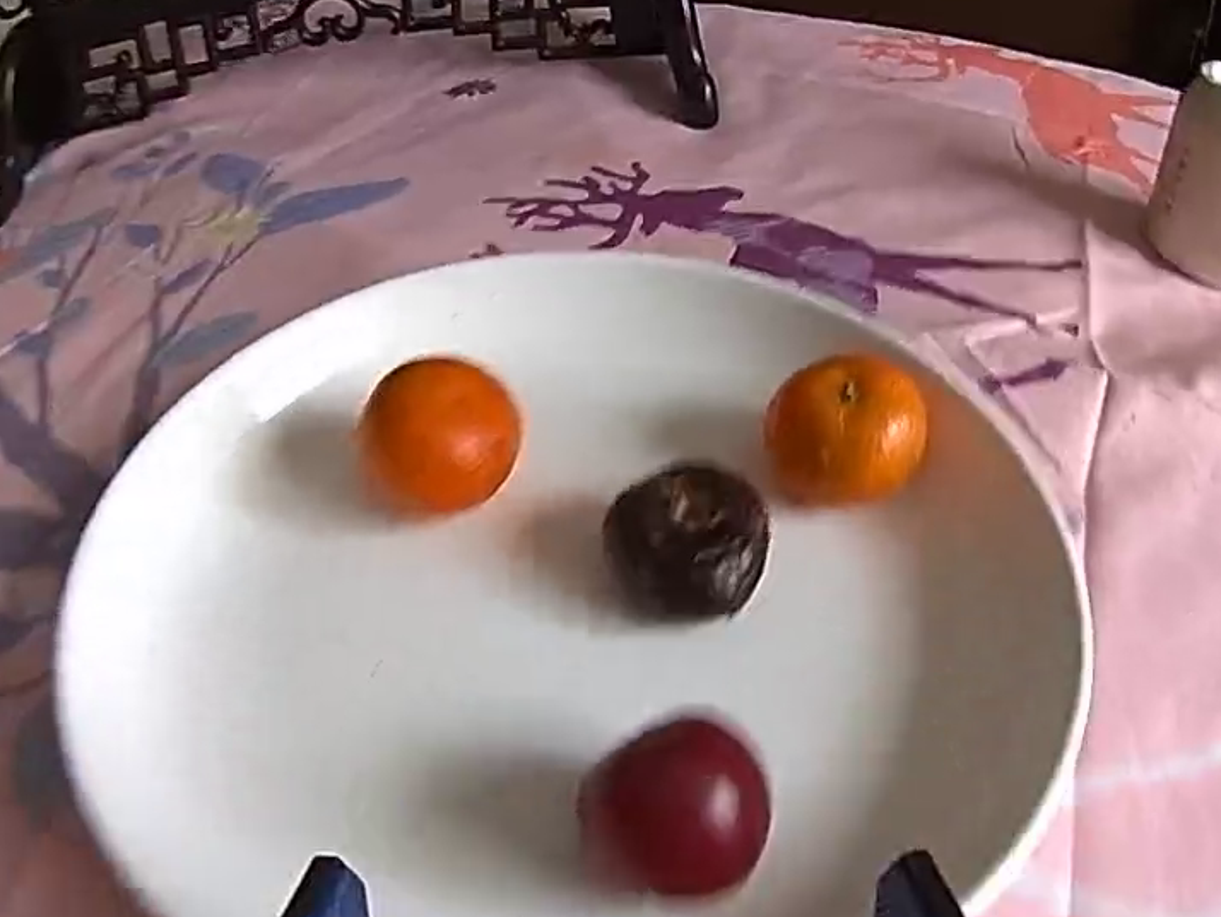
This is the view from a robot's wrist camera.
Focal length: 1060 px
To move the dark wrinkled fruit at column 688, row 543 onto the spot where the red plum at column 679, row 806 is, which way and how far in camera left/right, up/down and forward/back? 0.5 cm to the left, 5.4 cm down and 6.0 cm back
With an aperture of 2 cm, is the gripper too narrow for the dark wrinkled fruit at column 688, row 543? yes
